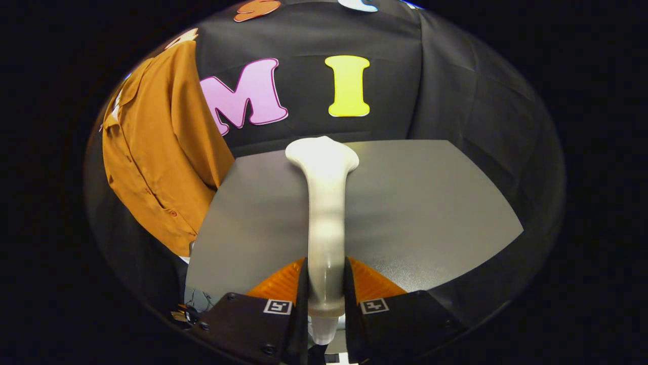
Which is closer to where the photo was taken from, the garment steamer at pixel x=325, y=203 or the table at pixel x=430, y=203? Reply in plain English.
Between the garment steamer at pixel x=325, y=203 and the table at pixel x=430, y=203, the one closer to the camera is the garment steamer.
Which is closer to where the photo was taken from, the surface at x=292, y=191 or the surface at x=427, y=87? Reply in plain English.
Between the surface at x=292, y=191 and the surface at x=427, y=87, the one closer to the camera is the surface at x=292, y=191.
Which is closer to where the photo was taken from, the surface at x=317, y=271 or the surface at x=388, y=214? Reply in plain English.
Between the surface at x=317, y=271 and the surface at x=388, y=214, the one closer to the camera is the surface at x=317, y=271.
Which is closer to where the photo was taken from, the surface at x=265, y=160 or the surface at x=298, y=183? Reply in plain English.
Between the surface at x=265, y=160 and the surface at x=298, y=183, the one closer to the camera is the surface at x=298, y=183.
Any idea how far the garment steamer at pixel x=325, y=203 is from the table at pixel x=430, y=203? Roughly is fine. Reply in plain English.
The distance of the garment steamer at pixel x=325, y=203 from the table at pixel x=430, y=203 is about 162 mm.
